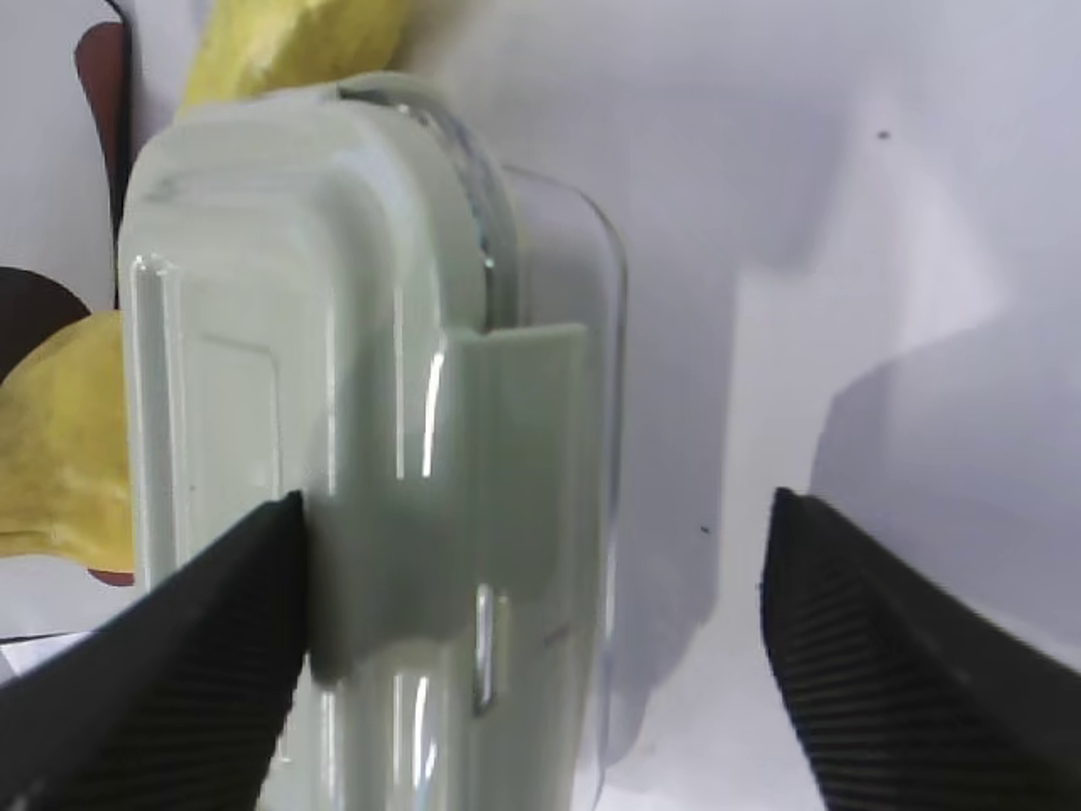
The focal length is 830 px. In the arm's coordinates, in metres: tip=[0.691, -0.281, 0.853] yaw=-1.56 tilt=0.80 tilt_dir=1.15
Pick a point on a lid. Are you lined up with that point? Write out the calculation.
Lid: at (338, 423)
Where the gripper would land, going straight down: (536, 549)
Error right in the picture ≈ -0.009 m
Error up in the picture ≈ 0.021 m
Picture right, in the arm's axes = (cos(yaw), sin(yaw)) = (cos(-1.56), sin(-1.56)) = (0.011, -1.000)
Picture up, in the arm's axes = (-sin(yaw), cos(yaw)) = (1.000, 0.011)
Move = error right * picture right + error up * picture up = -0.009 * (0.011, -1.000) + 0.021 * (1.000, 0.011) = (0.021, 0.009) m
Goal = tip + move = (0.691, -0.281) + (0.021, 0.009) = (0.712, -0.272) m
Distance to move = sqrt(0.021^2 + 0.009^2) = 0.023 m
Lined up (within 0.02 m)? 0.023 >= 0.02, so no
